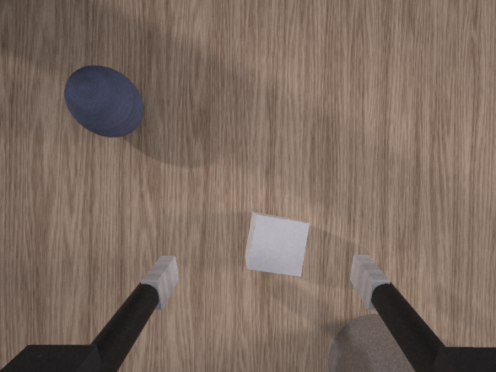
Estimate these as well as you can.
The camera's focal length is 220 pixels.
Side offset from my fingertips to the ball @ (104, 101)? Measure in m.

0.092 m to the left

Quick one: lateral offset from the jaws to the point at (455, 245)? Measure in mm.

170 mm to the right

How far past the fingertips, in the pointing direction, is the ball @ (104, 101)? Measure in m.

0.031 m

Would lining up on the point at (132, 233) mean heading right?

Nope

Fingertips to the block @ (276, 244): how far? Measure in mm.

23 mm

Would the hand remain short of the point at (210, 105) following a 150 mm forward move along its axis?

Nope

